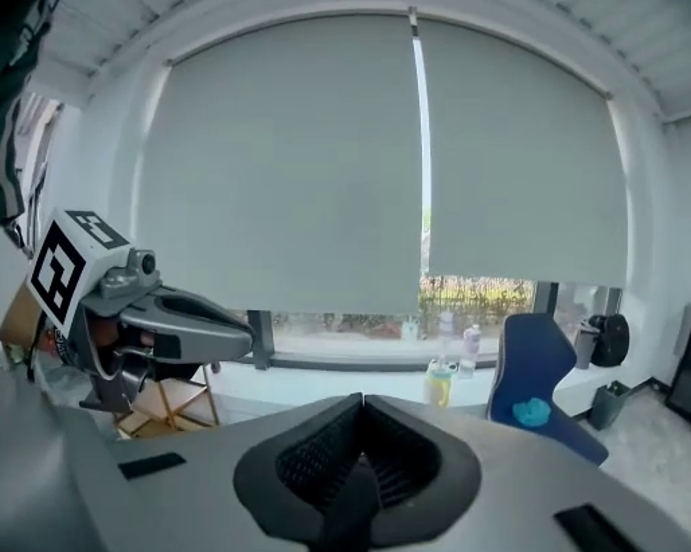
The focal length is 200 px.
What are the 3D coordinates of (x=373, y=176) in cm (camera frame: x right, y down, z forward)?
(12.4, -47.0, 90.8)

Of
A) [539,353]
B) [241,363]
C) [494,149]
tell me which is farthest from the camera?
[241,363]

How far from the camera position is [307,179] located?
0.936 meters

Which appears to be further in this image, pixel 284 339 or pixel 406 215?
pixel 284 339

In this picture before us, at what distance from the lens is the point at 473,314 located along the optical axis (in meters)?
1.106

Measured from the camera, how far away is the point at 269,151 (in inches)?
37.03

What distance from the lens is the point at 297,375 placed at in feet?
3.404

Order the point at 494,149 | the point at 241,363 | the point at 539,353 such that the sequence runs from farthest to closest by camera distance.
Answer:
the point at 241,363
the point at 494,149
the point at 539,353

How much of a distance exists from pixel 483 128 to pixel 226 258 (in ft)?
5.023

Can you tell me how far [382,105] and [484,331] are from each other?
1.437 m

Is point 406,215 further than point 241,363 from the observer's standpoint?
No

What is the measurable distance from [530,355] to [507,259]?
50.6cm

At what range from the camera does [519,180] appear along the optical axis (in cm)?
83.1

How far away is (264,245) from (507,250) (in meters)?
1.244

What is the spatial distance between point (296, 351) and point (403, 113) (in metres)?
1.473

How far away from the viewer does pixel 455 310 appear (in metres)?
1.114

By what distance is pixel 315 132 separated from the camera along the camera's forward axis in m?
0.912

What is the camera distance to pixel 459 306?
1107 millimetres

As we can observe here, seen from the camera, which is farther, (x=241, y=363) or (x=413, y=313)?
(x=241, y=363)

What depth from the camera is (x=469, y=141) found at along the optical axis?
842 mm

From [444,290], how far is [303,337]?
90.0cm

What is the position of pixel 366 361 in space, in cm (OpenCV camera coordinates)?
(11.6, 49.5, 110.1)

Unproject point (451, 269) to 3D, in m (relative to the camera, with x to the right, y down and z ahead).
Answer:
(0.510, -0.038, 0.911)
